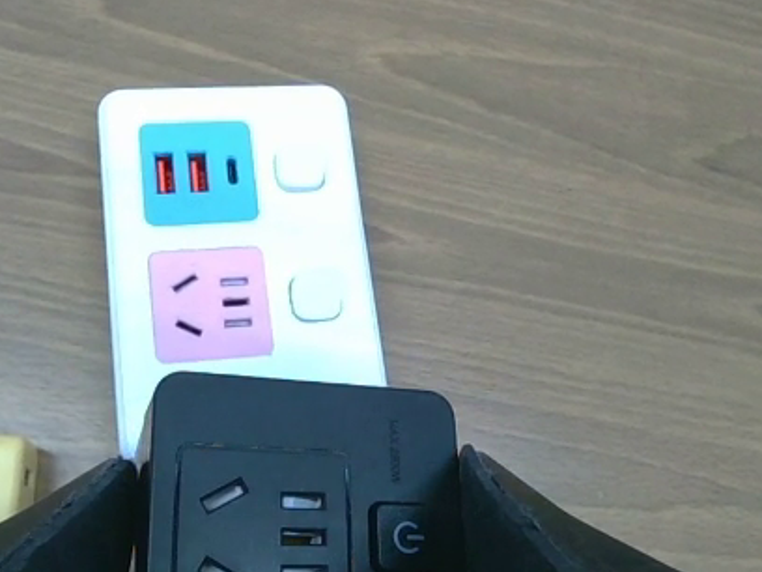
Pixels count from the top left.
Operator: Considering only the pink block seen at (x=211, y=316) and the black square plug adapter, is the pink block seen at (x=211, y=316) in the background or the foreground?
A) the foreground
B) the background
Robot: B)
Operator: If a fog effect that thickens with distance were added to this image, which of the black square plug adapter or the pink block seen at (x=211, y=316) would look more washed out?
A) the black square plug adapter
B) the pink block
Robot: B)
